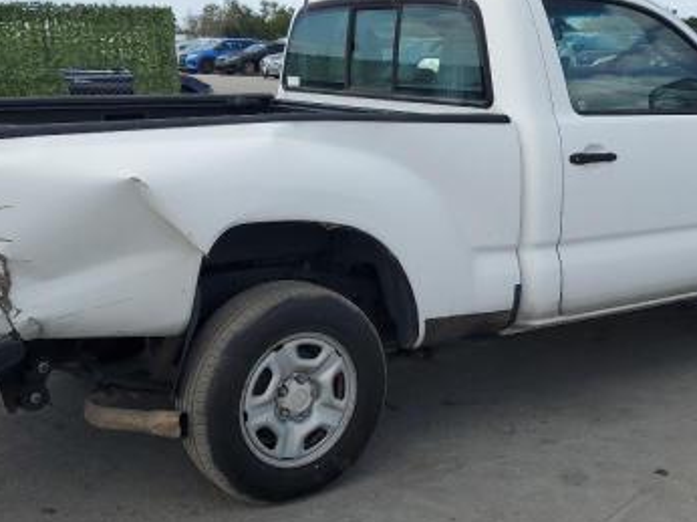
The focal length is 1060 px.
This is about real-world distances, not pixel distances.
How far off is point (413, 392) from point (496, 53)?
5.42 feet

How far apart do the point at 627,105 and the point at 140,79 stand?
40.9 feet

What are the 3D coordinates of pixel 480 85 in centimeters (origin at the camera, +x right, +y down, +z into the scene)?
(53, -70, 424)

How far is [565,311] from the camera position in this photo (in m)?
4.31

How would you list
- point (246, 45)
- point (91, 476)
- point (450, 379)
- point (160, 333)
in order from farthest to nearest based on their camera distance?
1. point (246, 45)
2. point (450, 379)
3. point (91, 476)
4. point (160, 333)

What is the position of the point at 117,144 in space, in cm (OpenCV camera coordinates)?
(-69, -35, 316)

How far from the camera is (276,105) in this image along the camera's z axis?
17.4ft

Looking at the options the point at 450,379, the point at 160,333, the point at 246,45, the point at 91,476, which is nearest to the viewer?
the point at 160,333

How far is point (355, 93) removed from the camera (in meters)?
4.93

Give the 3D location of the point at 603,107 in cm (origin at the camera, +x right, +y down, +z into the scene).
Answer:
(105, -63, 438)

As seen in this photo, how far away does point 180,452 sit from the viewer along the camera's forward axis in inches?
167

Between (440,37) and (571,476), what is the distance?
6.12 ft

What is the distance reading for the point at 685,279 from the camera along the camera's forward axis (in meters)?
4.74

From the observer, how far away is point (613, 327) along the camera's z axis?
6.00m

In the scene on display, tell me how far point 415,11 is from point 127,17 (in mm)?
12011

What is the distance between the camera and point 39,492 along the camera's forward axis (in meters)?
3.88

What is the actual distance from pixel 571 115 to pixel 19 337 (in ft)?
7.49

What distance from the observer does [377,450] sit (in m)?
4.25

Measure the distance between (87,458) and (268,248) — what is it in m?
1.22

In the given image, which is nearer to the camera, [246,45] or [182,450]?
[182,450]

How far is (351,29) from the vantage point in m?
4.96

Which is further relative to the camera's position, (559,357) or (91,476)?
(559,357)

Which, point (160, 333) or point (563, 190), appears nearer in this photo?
point (160, 333)
